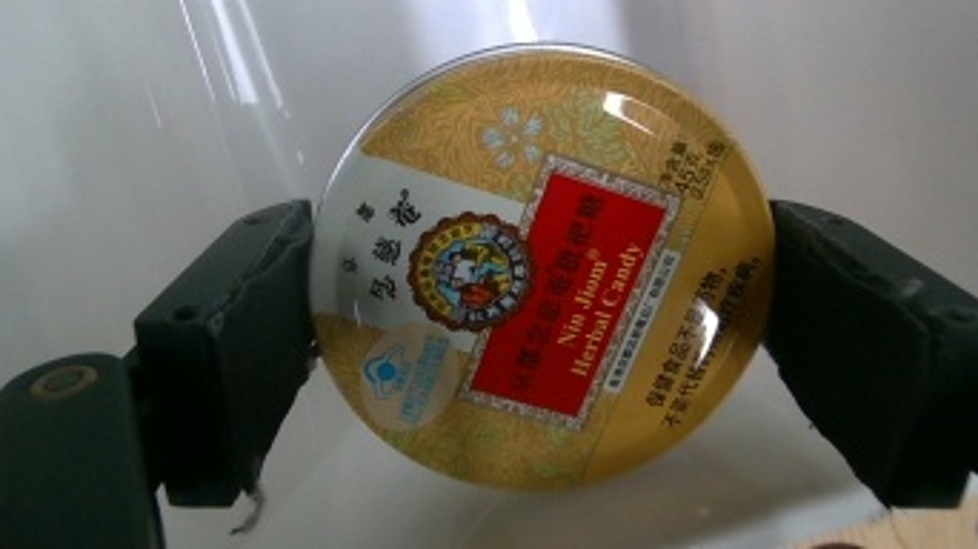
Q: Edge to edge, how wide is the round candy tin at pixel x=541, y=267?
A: 59 mm
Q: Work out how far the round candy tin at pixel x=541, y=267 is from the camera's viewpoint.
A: 78 mm
